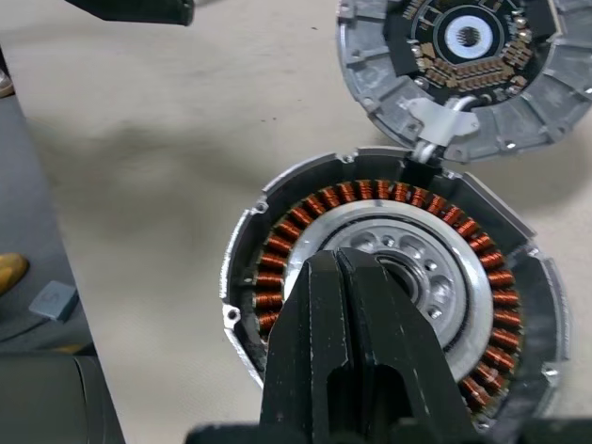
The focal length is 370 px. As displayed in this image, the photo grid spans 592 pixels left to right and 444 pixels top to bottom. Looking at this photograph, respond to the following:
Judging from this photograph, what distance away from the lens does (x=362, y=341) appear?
0.063m

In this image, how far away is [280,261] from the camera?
109 millimetres

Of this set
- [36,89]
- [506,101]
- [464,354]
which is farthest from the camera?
[36,89]

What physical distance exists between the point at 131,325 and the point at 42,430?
16.0 centimetres

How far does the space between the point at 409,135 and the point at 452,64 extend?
0.030m

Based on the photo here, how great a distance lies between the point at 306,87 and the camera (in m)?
0.180

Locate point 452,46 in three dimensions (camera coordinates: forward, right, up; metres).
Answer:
(0.126, 0.053, 0.060)

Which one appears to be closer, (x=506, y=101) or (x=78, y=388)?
(x=506, y=101)

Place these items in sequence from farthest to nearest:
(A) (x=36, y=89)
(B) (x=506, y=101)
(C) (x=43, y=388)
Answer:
(C) (x=43, y=388), (A) (x=36, y=89), (B) (x=506, y=101)

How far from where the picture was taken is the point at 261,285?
0.108m

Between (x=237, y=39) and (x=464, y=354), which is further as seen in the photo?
(x=237, y=39)

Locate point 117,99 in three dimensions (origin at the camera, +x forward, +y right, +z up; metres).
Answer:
(0.176, -0.086, 0.059)

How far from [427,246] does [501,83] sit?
2.50 inches

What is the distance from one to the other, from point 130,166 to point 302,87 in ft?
0.288

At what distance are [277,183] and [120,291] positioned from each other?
69mm

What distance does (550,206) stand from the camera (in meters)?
0.149

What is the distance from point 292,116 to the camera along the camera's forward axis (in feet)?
0.562

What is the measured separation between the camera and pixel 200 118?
17.0cm

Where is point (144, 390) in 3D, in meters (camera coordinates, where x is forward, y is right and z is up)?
(0.117, -0.048, -0.054)

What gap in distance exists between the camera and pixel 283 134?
166mm

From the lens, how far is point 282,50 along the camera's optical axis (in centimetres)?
19.3

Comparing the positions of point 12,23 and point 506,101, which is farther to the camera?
point 12,23

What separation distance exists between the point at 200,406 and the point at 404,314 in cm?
8.0
